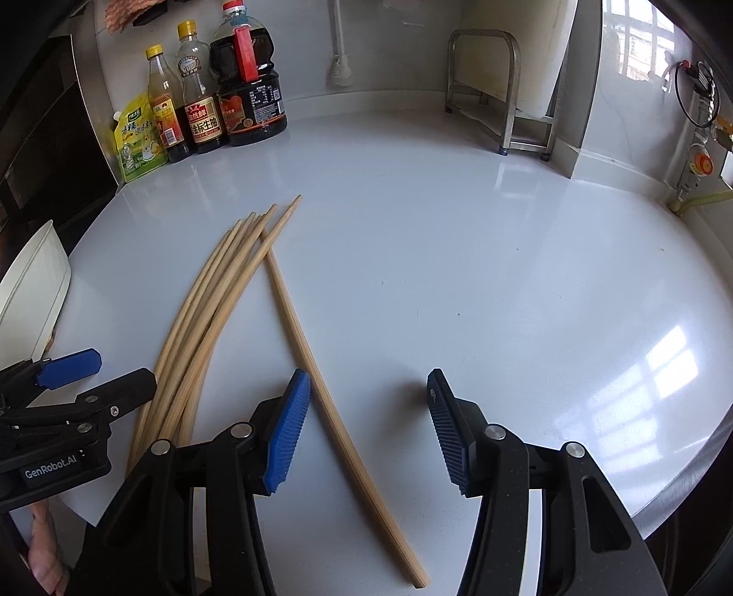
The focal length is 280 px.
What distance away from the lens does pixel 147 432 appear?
108mm

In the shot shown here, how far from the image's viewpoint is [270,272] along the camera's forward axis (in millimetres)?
176

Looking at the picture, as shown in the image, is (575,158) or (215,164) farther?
(215,164)

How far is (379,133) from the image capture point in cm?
32.4

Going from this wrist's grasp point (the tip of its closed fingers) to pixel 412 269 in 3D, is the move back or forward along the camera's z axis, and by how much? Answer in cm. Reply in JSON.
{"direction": "forward", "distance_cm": 4.1}

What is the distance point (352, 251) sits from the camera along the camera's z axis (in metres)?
0.182

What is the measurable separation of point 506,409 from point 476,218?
147 mm

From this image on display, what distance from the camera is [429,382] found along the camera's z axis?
11.5cm

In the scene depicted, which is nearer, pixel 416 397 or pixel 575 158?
pixel 416 397

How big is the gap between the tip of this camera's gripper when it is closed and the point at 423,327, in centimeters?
4.3

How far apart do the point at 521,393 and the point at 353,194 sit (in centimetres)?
19.6

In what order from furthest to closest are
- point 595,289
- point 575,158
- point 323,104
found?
point 323,104, point 575,158, point 595,289

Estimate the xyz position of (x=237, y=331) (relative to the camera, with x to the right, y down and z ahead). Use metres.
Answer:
(-0.075, 0.011, 0.150)

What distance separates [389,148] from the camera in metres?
0.288

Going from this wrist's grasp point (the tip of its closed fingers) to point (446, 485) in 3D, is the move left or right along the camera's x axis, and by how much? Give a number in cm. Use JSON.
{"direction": "right", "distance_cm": 3.2}

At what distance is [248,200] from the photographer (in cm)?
23.6

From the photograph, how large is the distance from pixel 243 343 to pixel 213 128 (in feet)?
1.367

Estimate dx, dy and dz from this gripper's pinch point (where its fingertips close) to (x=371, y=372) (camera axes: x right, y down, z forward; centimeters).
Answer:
(0.0, -0.8, 0.3)

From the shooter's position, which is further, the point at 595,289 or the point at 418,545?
the point at 595,289

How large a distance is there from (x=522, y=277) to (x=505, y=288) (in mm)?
18

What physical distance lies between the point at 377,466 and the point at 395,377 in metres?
0.043

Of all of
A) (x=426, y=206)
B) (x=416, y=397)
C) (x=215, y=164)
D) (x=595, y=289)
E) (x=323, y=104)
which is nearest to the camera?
(x=416, y=397)

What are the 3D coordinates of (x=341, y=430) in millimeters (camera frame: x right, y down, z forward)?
(-11, 51, 115)

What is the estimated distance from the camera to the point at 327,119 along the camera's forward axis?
1.264 ft

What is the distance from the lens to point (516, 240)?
0.184 meters

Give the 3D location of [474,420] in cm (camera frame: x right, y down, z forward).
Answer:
(3.5, 3.5, 8.3)
